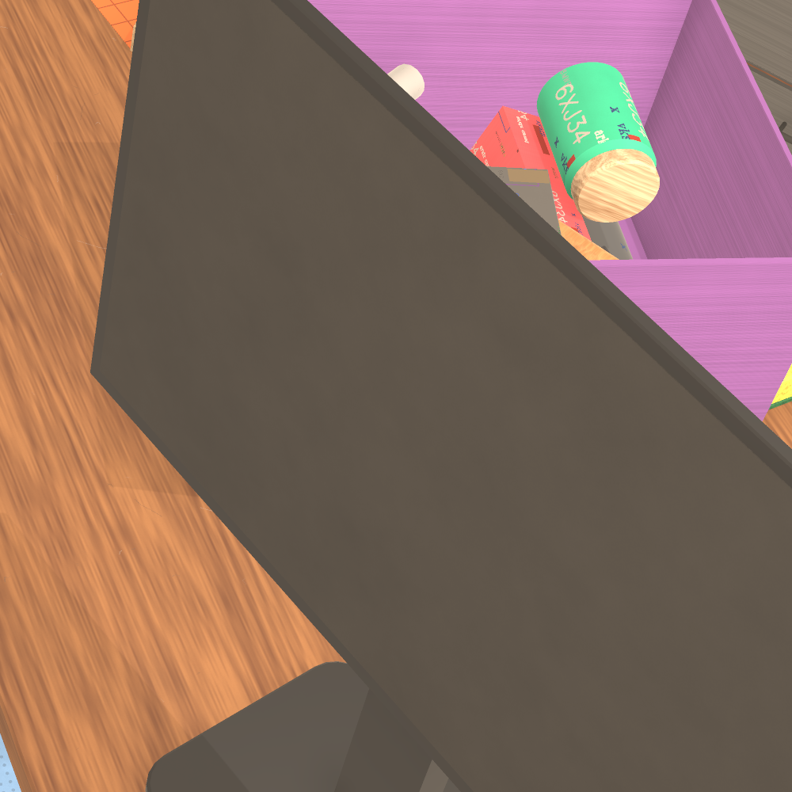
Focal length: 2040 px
As the crow flies, the jar at (x=598, y=142) to the spot at (x=770, y=96) is 1.9 meters.
The distance separating the spot at (x=625, y=17) and the spot at (x=21, y=678) is roughly 0.7 meters.
Measured in 3D, the distance from the spot at (x=780, y=120) to the spot at (x=406, y=16) is 1.8 meters.
From the camera's viewpoint, the farther of the spot at (x=21, y=678) and the spot at (x=625, y=17) is the spot at (x=625, y=17).
From where the picture was taken, the jar at (x=598, y=142) is about 1.4 meters away.
The z-distance from the camera to the spot at (x=406, y=16) is 1.5 meters.
